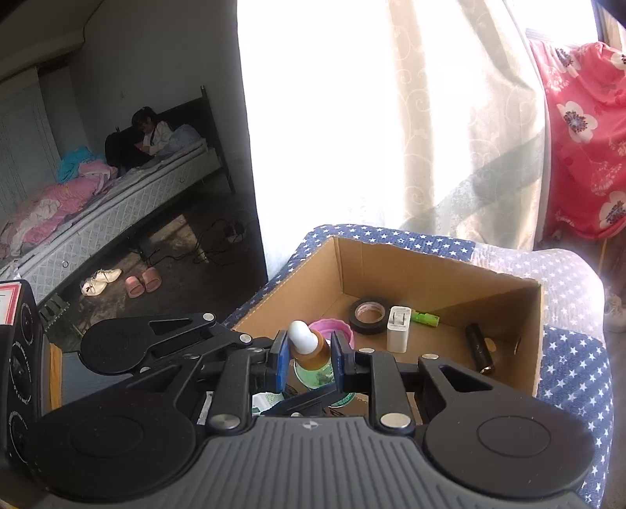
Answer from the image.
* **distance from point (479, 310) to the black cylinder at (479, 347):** 5.0cm.
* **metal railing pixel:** Not in frame.
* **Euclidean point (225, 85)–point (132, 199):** 107.4cm.
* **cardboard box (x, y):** (430, 274)
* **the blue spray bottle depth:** Not in view.
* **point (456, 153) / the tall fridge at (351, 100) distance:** Tall fridge not found.
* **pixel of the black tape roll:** (368, 311)
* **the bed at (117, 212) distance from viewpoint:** 153.6cm.
